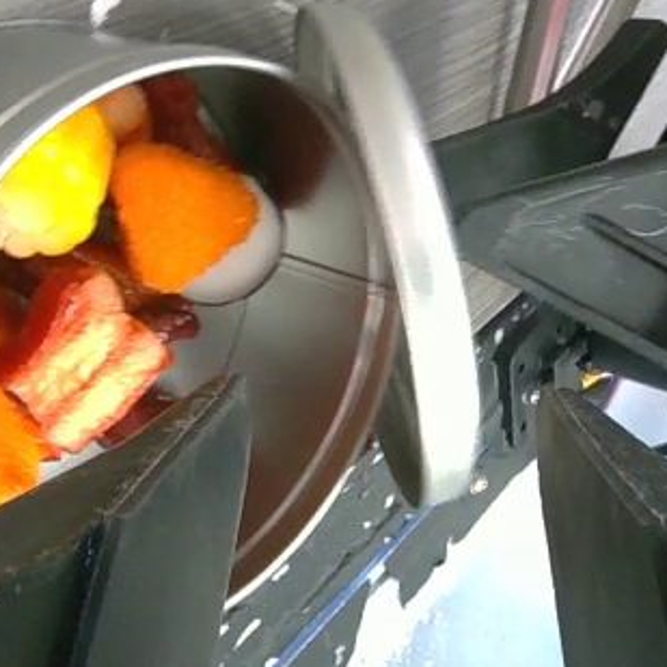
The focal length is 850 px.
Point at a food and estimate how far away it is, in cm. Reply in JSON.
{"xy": [44, 203], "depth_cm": 15.5}
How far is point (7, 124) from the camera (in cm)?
14.0
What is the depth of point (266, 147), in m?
0.214
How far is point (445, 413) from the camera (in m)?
0.175
